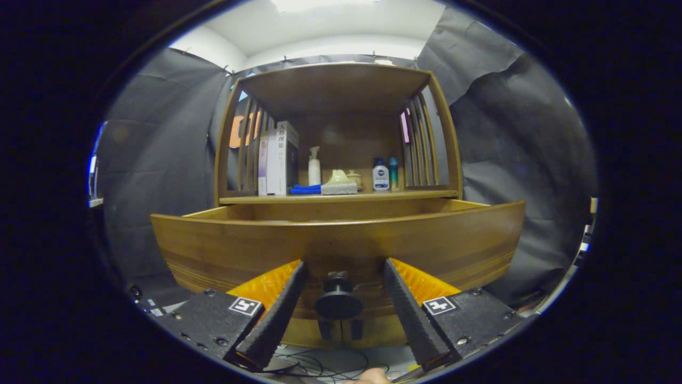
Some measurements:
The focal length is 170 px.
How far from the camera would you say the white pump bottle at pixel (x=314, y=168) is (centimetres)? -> 60.6
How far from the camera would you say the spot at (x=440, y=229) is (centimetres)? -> 14.7
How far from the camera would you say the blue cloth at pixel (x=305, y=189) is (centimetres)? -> 51.1
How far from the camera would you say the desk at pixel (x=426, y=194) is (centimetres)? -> 32.2
